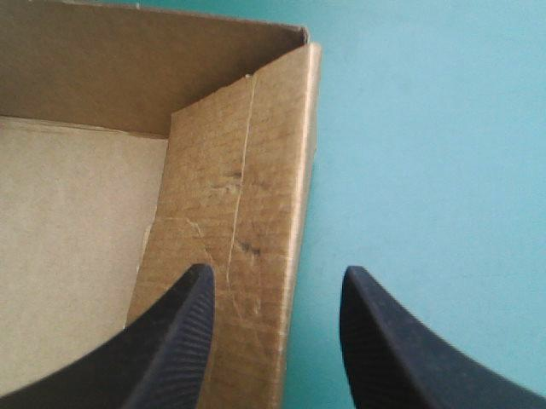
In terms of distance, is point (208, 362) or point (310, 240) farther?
point (310, 240)

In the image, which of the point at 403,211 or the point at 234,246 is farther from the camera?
the point at 403,211

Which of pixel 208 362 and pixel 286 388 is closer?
pixel 208 362

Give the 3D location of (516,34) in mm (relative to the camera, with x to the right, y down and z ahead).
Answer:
(158, -98, 276)

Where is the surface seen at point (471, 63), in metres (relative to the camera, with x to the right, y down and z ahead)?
(0.127, -0.077, 0.271)

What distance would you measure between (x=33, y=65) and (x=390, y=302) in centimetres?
19.4

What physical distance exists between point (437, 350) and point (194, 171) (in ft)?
0.441

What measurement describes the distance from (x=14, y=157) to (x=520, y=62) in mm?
323

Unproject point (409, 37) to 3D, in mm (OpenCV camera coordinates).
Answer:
(90, -97, 279)

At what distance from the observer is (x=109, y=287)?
0.779 feet

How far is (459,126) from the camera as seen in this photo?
0.258 metres

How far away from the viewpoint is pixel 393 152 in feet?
0.838

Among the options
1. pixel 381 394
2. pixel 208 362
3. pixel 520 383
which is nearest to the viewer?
pixel 381 394

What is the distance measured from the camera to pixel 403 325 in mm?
87

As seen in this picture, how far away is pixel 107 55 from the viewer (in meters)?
0.182

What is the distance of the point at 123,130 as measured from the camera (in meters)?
0.265

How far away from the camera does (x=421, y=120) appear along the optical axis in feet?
0.856

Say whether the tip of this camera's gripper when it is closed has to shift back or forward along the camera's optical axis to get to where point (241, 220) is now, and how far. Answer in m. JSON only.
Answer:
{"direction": "forward", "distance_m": 0.031}

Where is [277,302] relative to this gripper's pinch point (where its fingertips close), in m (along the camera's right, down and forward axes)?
(0.000, 0.004, 0.007)

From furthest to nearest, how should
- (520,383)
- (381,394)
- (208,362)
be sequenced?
(520,383) > (208,362) > (381,394)

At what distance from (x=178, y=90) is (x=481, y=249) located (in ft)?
0.600

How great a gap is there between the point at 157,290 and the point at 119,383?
0.409 ft

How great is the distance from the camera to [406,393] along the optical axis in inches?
2.68

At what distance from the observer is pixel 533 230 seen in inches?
9.33

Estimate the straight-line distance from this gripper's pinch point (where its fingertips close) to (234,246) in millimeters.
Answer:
35

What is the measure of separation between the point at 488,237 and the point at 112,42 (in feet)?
0.705

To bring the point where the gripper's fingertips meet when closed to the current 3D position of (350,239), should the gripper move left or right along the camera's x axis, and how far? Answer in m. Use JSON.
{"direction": "right", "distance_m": 0.043}
